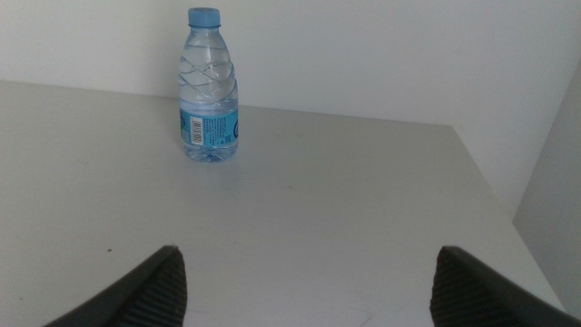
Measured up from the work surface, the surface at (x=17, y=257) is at 0 centimetres.
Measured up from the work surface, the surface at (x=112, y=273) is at 0 centimetres.
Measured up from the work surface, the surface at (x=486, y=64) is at 10 centimetres.
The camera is 24 centimetres above the work surface.
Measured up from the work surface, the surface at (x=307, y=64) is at 8 centimetres.
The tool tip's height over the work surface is 16 centimetres.
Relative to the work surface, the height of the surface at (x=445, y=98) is 5 centimetres.
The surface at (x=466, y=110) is 3 centimetres above the work surface.
